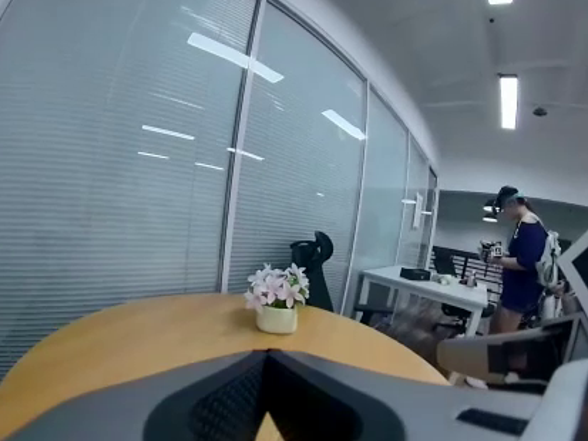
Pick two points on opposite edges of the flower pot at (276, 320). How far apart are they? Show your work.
Physical size ≈ 11.8 cm
Edges: (256, 320), (296, 320)
Size in pixels = 296 − 256 = 40 px
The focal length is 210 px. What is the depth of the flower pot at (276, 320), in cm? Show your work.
Distance from the camera = focal length × physical size / size in pixels = 210 × 11.8 / 40 = 62.0 cm
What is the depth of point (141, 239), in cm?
72.7
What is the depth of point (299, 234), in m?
1.200
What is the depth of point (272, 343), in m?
0.550
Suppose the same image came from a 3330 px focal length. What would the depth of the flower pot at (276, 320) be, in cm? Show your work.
Distance from the camera = focal length × physical size / size in pixels = 3330 × 11.8 / 40 = 982.4 cm
